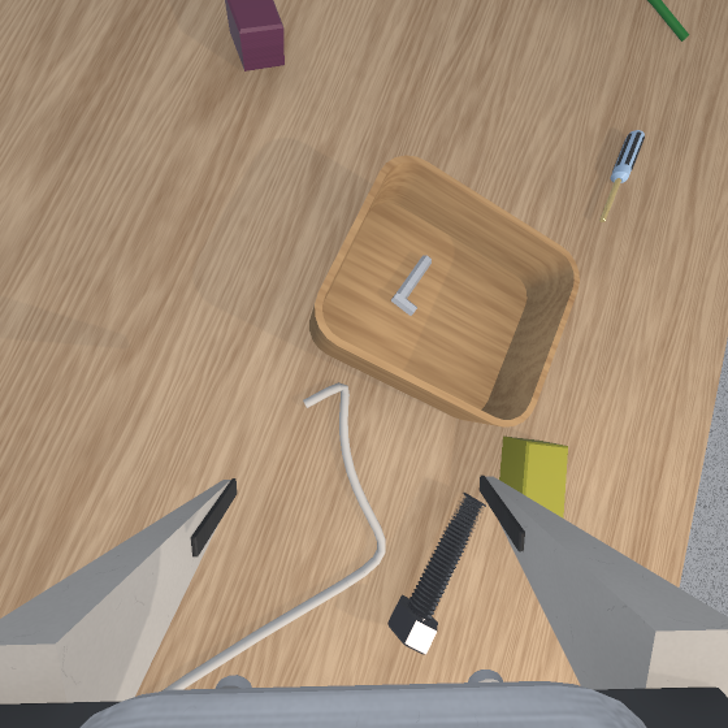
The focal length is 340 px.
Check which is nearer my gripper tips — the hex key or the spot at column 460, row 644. hex key
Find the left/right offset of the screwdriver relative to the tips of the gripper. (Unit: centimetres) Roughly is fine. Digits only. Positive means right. 21
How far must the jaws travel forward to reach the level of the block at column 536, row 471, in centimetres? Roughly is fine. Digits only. 8
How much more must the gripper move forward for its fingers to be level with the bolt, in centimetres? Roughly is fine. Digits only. 6
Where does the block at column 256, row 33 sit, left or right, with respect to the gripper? left
